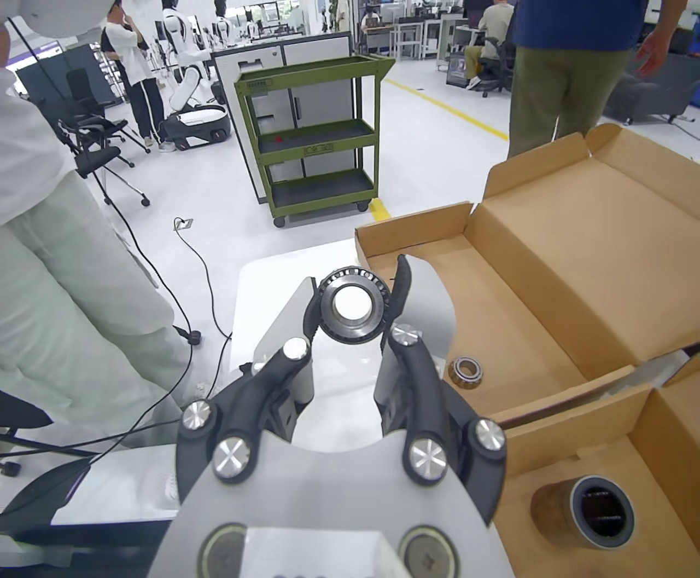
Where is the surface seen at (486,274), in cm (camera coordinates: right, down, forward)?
(22.8, -0.3, 40.6)

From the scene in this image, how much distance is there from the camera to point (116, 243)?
0.518m

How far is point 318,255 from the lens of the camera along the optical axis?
0.498 meters

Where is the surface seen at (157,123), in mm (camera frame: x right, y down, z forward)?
(-2094, -1724, 2831)

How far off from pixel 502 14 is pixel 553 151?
11.158 ft

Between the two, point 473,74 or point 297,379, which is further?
point 473,74

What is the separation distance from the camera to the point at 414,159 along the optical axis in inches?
78.56

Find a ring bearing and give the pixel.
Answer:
(353,312)

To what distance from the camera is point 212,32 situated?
151.30 inches

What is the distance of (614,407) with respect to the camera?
212 millimetres

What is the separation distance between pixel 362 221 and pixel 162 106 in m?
2.889

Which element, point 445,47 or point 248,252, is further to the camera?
point 445,47

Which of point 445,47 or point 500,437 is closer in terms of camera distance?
point 500,437

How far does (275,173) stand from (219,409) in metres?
1.845

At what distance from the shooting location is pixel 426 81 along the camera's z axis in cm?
353.4

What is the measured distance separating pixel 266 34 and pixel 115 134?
3.058 metres

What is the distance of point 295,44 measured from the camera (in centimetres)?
127.0

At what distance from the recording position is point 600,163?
389 mm
